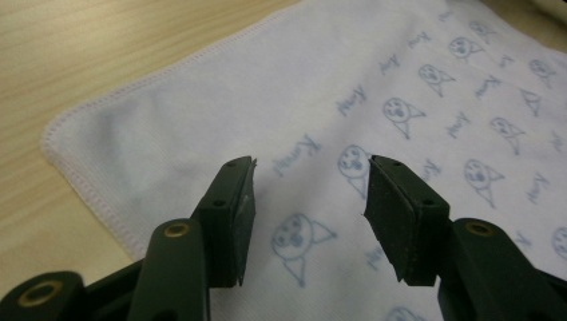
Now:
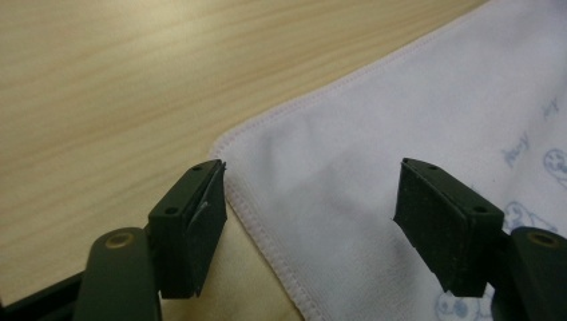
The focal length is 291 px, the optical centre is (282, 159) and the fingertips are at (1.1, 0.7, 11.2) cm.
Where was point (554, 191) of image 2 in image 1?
[390, 132]
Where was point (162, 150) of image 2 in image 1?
out of view
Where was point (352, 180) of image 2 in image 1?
[197, 145]
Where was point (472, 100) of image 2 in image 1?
[321, 63]
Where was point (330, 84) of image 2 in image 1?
[179, 61]
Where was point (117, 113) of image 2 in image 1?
out of view
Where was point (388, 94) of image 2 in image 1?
[239, 64]
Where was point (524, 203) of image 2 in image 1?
[363, 145]
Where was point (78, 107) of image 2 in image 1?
out of view
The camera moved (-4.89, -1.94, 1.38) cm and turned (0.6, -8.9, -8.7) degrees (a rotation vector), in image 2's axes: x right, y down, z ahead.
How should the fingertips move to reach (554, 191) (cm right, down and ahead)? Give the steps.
Same point in image 1: (390, 132)
Lens distortion: small
With the camera's turn undone = (390, 132) rotated by (-0.6, 8.9, 8.7) degrees = (448, 155)
Shift in x = 448 - 554 = -106 px
Pixels from centre = 448 - 282 = 166 px
Depth = (focal length × move right - pixels from centre × move ahead) / shift = (291 × (-4.89) - 166 × 1.38) / (-106) = (-1422.99 - 229.08) / (-106) = -1652.07 / (-106) = 15.6 cm
Right of the camera ≈ 14.8 cm
Down from the camera ≈ 1.7 cm
Offset = (right, down, depth) - fingertips = (14.8, 1.7, 15.6) - (1.1, 0.7, 11.2) = (13.7, 1.0, 4.4) cm
Between the fingers? no
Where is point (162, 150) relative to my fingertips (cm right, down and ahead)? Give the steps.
Same point in image 1: out of view, so can't triangulate
Depth by eye ≈ 12.0 cm
Right of the camera = (x - centre x) × depth / focal length = (162 - 282) × 12.0 / 291 = -4.9 cm
Down from the camera = (y - centre y) × depth / focal length = (150 - 159) × 12.0 / 291 = -0.4 cm
Offset = (right, down, depth) - fingertips = (-4.9, -0.4, 12.0) - (1.1, 0.7, 11.2) = (-6.0, -1.1, 0.8) cm
Between the fingers? no
